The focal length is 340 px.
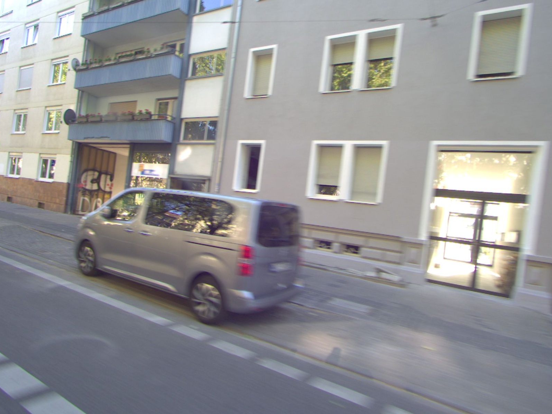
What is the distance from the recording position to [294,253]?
553 centimetres

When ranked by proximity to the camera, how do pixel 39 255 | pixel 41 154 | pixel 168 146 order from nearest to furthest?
1. pixel 39 255
2. pixel 168 146
3. pixel 41 154

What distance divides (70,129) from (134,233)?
49.5 ft

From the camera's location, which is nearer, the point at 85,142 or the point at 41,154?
the point at 85,142

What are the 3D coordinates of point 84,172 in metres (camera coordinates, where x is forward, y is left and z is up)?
(18.42, 10.57, 1.83)

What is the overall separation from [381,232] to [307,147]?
11.6 ft

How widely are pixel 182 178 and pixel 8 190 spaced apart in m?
15.6

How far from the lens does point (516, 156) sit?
10.00 m

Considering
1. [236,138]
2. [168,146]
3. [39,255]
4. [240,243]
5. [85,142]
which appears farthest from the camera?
[85,142]

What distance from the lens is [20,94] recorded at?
2180cm

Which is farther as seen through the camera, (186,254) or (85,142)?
(85,142)

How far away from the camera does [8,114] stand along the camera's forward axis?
73.6 ft

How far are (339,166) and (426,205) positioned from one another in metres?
2.90

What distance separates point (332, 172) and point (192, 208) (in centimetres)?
686

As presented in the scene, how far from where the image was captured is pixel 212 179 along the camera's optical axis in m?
13.1

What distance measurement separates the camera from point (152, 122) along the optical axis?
47.8ft

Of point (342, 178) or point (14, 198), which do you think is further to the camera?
point (14, 198)

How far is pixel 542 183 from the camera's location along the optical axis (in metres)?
8.36

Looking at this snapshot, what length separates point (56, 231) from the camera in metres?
11.5

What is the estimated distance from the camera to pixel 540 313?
785 cm

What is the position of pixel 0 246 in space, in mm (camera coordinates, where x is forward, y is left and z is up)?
(8569, 7174, -989)

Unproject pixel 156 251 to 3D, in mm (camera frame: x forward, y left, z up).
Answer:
(5473, 1953, -700)

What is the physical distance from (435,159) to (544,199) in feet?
8.44
